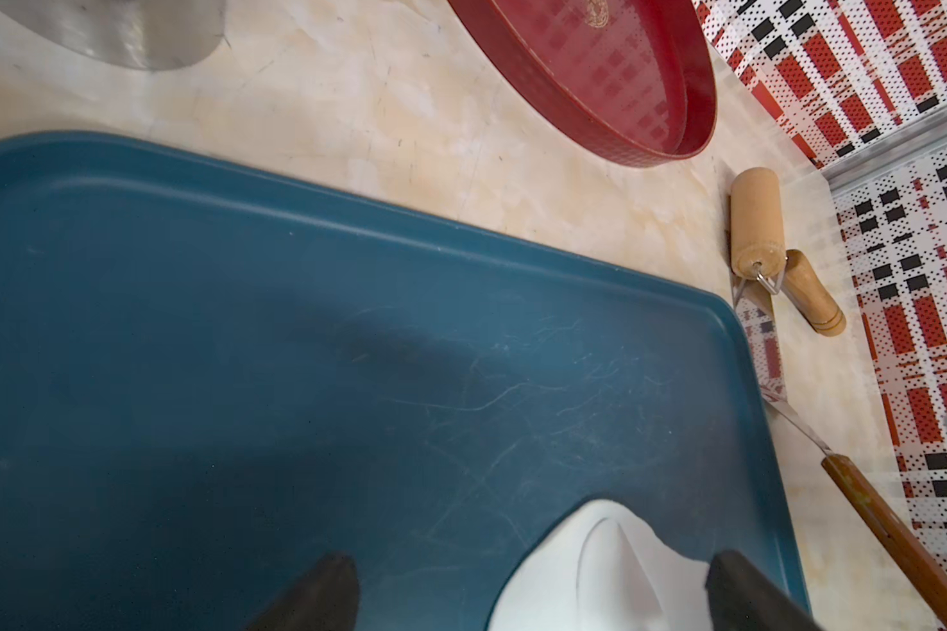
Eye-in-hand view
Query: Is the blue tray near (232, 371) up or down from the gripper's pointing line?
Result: In the tool frame, the vertical direction toward the blue tray near (232, 371) is up.
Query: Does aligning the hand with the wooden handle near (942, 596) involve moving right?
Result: yes
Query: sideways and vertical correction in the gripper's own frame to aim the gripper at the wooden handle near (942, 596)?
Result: It's 227 millimetres right and 139 millimetres down in the gripper's frame.
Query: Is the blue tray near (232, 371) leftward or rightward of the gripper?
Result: I'd say left.
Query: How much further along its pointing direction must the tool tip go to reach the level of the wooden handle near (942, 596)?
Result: Around 86 millimetres to go.
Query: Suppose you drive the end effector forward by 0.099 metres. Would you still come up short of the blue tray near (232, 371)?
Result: no
